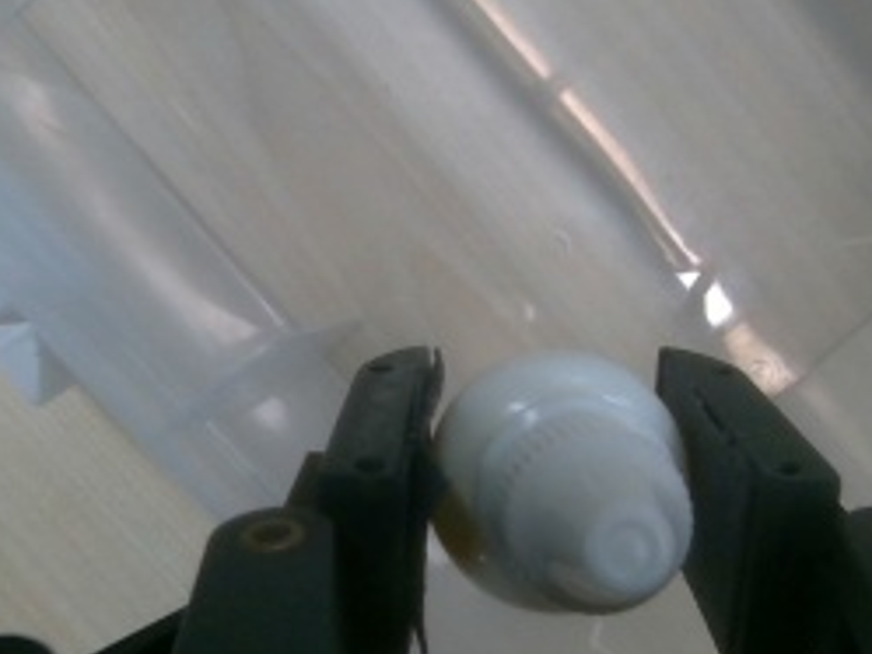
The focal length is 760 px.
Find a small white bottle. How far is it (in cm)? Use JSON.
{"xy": [562, 512], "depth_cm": 7.4}
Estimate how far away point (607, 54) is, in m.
0.204
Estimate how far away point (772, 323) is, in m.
0.213
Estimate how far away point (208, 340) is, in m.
0.211
